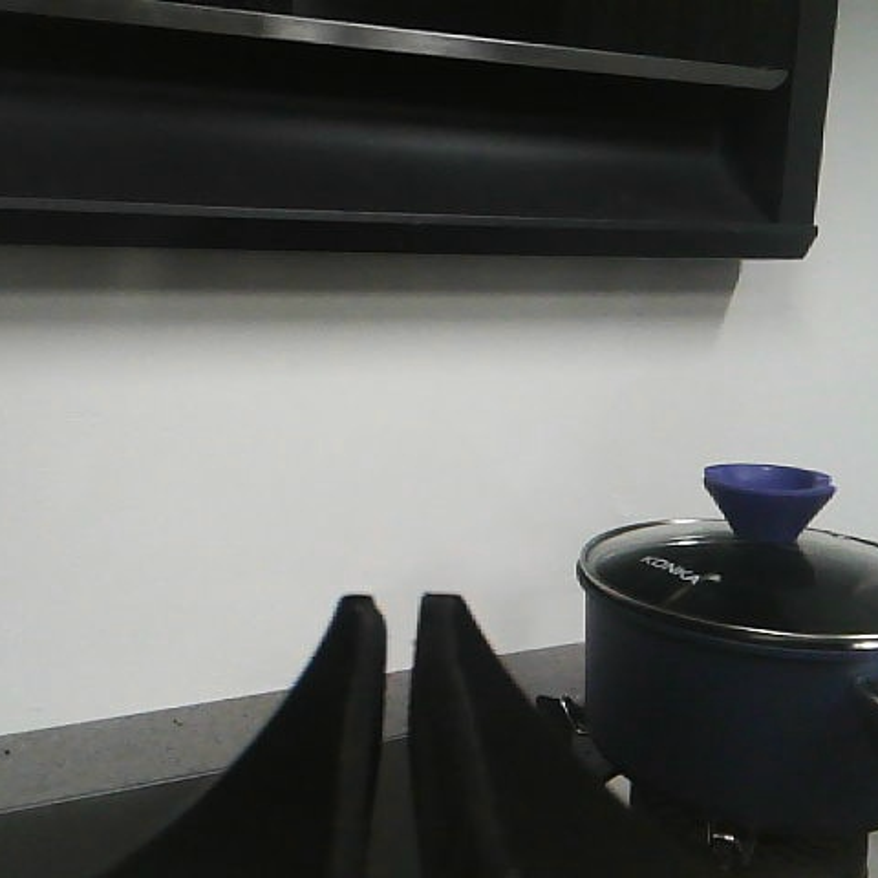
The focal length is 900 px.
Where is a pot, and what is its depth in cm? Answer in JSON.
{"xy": [770, 690], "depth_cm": 35.0}
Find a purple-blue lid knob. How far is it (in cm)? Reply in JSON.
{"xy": [770, 502], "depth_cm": 40.2}
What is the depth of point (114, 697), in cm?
57.9
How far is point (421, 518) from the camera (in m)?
0.640
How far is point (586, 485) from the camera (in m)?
0.686
